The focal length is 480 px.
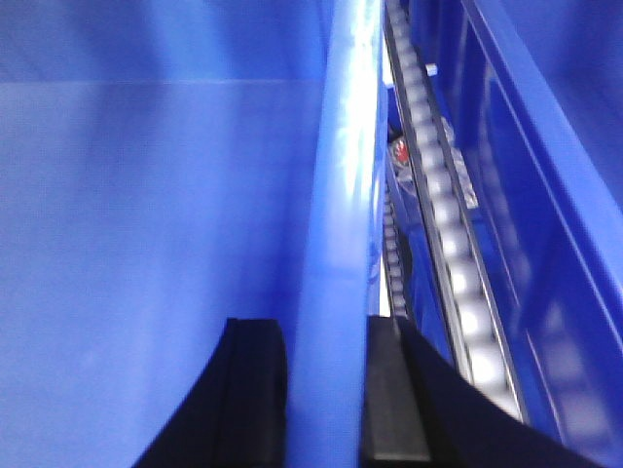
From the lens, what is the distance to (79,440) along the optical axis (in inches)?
9.78

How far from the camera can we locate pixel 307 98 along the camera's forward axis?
1.137 ft

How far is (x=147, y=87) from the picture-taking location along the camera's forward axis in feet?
1.183

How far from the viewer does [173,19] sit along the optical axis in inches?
12.23

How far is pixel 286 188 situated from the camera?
0.315m

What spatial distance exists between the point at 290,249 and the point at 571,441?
0.666ft

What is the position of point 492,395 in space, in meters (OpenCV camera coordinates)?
(0.129, 0.128, 0.351)

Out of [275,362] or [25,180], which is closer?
[275,362]

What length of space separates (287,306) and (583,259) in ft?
0.499

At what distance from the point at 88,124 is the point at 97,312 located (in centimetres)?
14.4

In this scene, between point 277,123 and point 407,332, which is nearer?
point 407,332

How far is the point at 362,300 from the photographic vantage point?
0.329 feet

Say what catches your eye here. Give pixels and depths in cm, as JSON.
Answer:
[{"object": "bin", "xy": [145, 196], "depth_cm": 31.8}]

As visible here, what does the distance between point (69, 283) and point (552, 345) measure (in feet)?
0.970

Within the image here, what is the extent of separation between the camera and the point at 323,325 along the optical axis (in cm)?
9.6

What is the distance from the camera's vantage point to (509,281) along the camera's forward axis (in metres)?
0.342

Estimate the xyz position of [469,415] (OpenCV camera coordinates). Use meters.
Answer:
(0.024, 0.031, 0.076)

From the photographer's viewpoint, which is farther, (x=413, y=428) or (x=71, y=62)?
(x=71, y=62)
